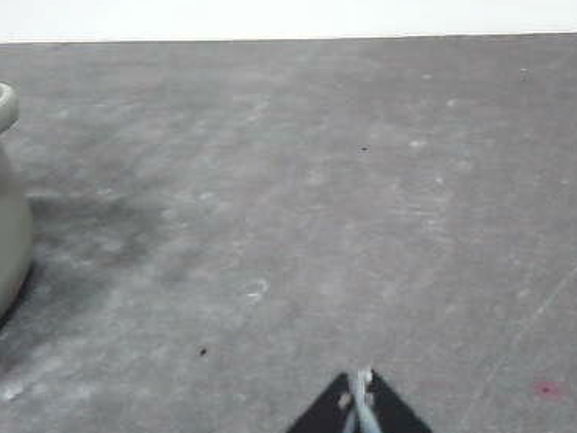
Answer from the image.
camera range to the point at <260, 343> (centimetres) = 34.3
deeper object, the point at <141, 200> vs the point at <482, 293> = point at <141, 200>
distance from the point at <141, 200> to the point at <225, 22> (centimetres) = 38.9
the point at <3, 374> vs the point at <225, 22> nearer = point at <3, 374>
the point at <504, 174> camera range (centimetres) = 45.9
